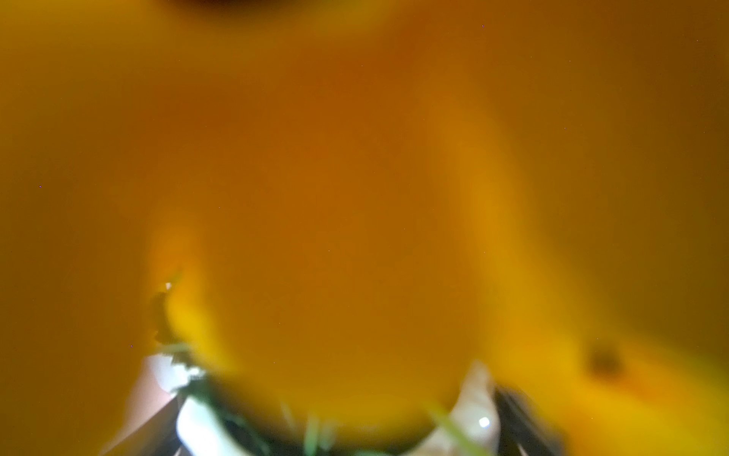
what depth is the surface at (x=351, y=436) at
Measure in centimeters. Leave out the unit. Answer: 6.1
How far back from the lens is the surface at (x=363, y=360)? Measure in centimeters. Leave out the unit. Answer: 7.2
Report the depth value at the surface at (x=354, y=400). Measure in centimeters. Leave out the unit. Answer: 7.0
